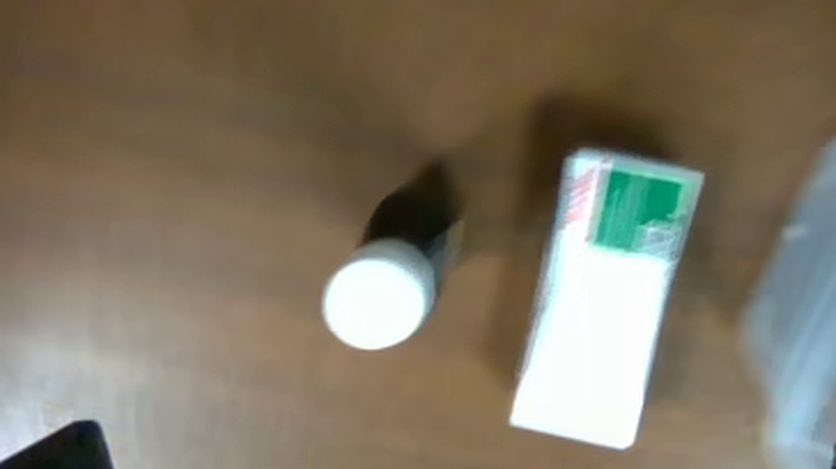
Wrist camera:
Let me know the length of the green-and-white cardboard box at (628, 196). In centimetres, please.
12cm
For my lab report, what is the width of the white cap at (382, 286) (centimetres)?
4cm
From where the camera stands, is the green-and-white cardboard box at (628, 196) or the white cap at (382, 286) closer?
the white cap
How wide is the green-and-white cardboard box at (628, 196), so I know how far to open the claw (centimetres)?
5cm
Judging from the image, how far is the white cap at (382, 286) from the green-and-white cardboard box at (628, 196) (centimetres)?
12cm
